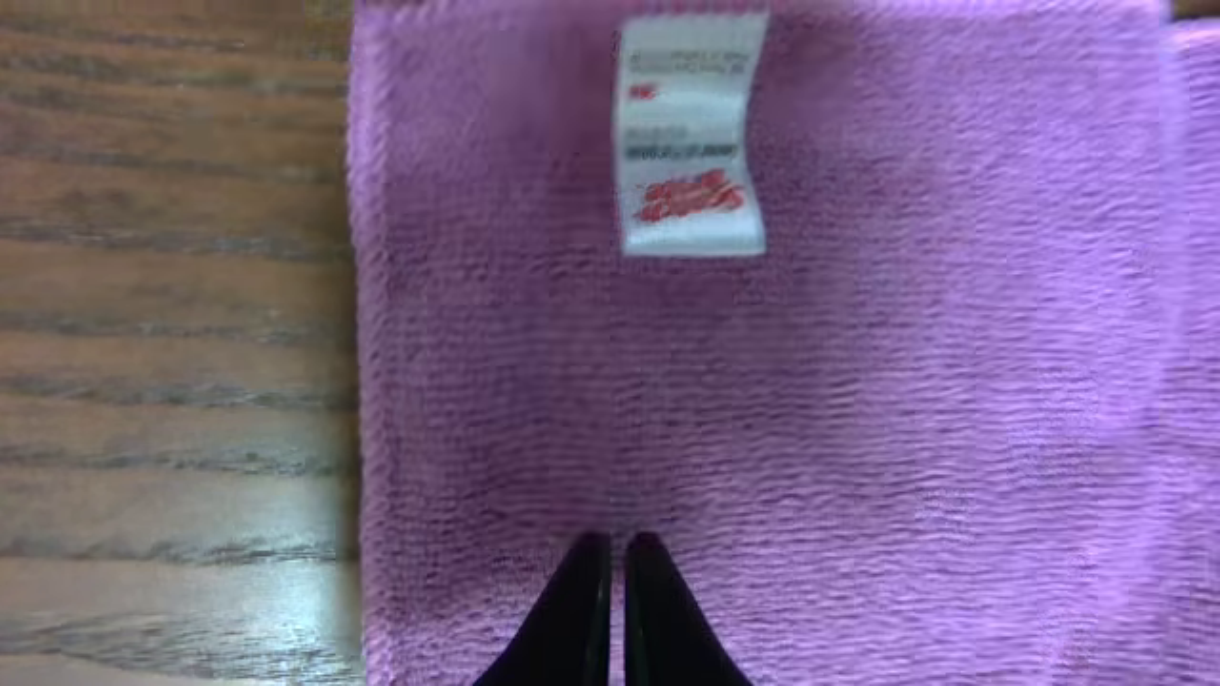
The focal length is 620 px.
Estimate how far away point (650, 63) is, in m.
0.096
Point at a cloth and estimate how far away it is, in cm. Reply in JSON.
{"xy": [858, 420], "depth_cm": 10.4}
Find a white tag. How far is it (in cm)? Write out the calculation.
Pixel: (692, 132)
Opposite edges: (614, 132), (743, 135)
Apparent span = √((743 − 614)² + (135 − 132)²) = 129 px
Actual span ≈ 2.1 cm
Distance from the camera = focal length × actual span / apparent span = 620 × 2.1 / 129 = 10.1 cm
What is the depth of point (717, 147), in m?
0.099
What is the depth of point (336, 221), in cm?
9.3
